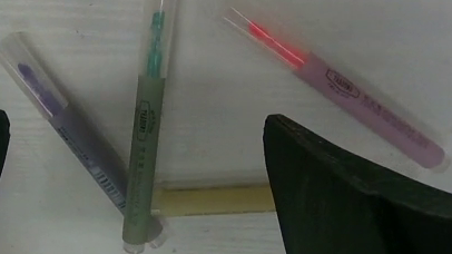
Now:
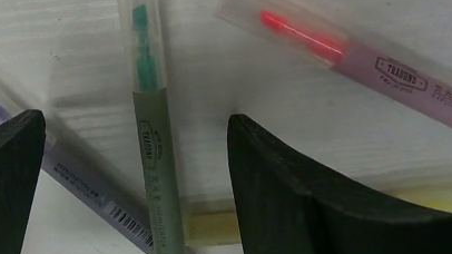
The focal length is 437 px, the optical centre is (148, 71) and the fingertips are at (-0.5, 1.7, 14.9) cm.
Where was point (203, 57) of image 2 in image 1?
[197, 52]
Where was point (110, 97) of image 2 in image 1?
[118, 74]
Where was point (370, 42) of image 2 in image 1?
[323, 57]
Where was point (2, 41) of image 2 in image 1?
[39, 14]
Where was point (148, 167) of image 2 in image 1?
[138, 139]
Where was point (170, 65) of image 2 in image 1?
[172, 59]
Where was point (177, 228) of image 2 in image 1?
[149, 194]
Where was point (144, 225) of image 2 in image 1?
[120, 190]
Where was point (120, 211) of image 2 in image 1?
[103, 175]
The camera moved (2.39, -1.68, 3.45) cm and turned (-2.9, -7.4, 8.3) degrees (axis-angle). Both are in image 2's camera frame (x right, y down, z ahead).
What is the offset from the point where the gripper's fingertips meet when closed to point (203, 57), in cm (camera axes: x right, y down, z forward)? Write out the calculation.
Same point in image 1: (197, 52)
Lens distortion: small
Corrected for the turn = (197, 52) rotated by (2.9, 7.4, -8.3) degrees = (250, 18)
Disparity in x = 250 - 203 = 47 px
Pixels from centre = 250 - 148 = 102 px
Depth = (focal length * move right - pixels from centre * move ahead) / disparity = (437 * 2.39 - 102 * 3.45) / 47 = (1044.43 - 351.9) / 47 = 692.53 / 47 = 14.7 cm
Right of the camera = (x - centre x) * depth / focal length = (203 - 148) * 14.7 / 437 = 1.9 cm
Down from the camera = (y - centre y) * depth / focal length = (57 - 71) * 14.7 / 437 = -0.5 cm
From the fingertips = (right, down, depth) - fingertips = (1.9, -0.5, 14.7) - (-0.5, 1.7, 14.9) = (2.4, -2.2, -0.2) cm
Would the fingertips close on that exact spot? maybe
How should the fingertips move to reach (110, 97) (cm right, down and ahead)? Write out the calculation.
Same point in image 1: (118, 74)
Lens distortion: small
Corrected for the turn = (118, 74) rotated by (2.9, 7.4, -8.3) degrees = (173, 52)
Disparity in x = 173 - 110 = 63 px
Pixels from centre = 173 - 148 = 25 px
Depth = (focal length * move right - pixels from centre * move ahead) / disparity = (437 * 2.39 - 25 * 3.45) / 63 = (1044.43 - 86.25) / 63 = 958.18 / 63 = 15.2 cm
Right of the camera = (x - centre x) * depth / focal length = (110 - 148) * 15.2 / 437 = -1.3 cm
Down from the camera = (y - centre y) * depth / focal length = (97 - 71) * 15.2 / 437 = 0.9 cm
From the fingertips = (right, down, depth) - fingertips = (-1.3, 0.9, 15.2) - (-0.5, 1.7, 14.9) = (-0.8, -0.8, 0.3) cm
Would the fingertips close on that exact spot? maybe
